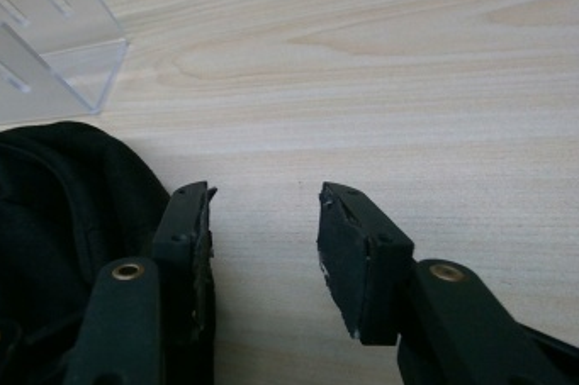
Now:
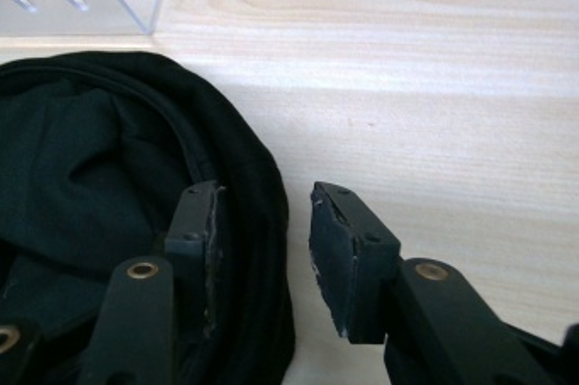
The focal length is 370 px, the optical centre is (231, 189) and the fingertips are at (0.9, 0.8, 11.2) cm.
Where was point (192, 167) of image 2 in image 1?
[79, 236]
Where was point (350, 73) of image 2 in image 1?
[299, 132]
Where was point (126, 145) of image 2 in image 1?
out of view
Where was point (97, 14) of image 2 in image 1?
[43, 97]
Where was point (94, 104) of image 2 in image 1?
out of view
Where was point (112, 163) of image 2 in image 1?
out of view
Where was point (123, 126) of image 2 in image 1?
out of view
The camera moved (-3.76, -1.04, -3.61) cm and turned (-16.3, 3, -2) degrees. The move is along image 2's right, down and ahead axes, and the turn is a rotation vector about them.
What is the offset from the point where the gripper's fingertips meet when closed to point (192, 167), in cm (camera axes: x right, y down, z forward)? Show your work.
Same point in image 1: (79, 236)
Lens distortion: small
Without the rotation = (79, 236) rotated by (16.3, -3, 2) degrees = (55, 124)
Parallax in x = 55 - 192 = -137 px
Pixels from centre = 55 - 231 = -176 px
Depth = (focal length * move right - pixels from centre * move ahead) / parallax = (370 * (-3.76) - (-176) * (-3.61)) / (-137) = (-1391.2 - 635.36) / (-137) = -2026.56 / (-137) = 14.8 cm
Right of the camera = (x - centre x) * depth / focal length = (192 - 231) * 14.8 / 370 = -1.6 cm
Down from the camera = (y - centre y) * depth / focal length = (167 - 189) * 14.8 / 370 = -0.9 cm
Offset = (right, down, depth) - fingertips = (-1.6, -0.9, 14.8) - (0.9, 0.8, 11.2) = (-2.5, -1.7, 3.6) cm
Would closing now pinch that exact spot? no
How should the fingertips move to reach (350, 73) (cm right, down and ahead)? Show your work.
Same point in image 1: (299, 132)
Lens distortion: small
Without the rotation = (299, 132) rotated by (16.3, -3, 2) degrees = (288, 19)
Parallax in x = 288 - 350 = -62 px
Pixels from centre = 288 - 231 = 57 px
Depth = (focal length * move right - pixels from centre * move ahead) / parallax = (370 * (-3.76) - 57 * (-3.61)) / (-62) = (-1391.2 - (-205.77)) / (-62) = -1185.43 / (-62) = 19.1 cm
Right of the camera = (x - centre x) * depth / focal length = (350 - 231) * 19.1 / 370 = 6.1 cm
Down from the camera = (y - centre y) * depth / focal length = (73 - 189) * 19.1 / 370 = -6.0 cm
Offset = (right, down, depth) - fingertips = (6.1, -6.0, 19.1) - (0.9, 0.8, 11.2) = (5.2, -6.8, 7.9) cm
Would closing now pinch that exact spot? no
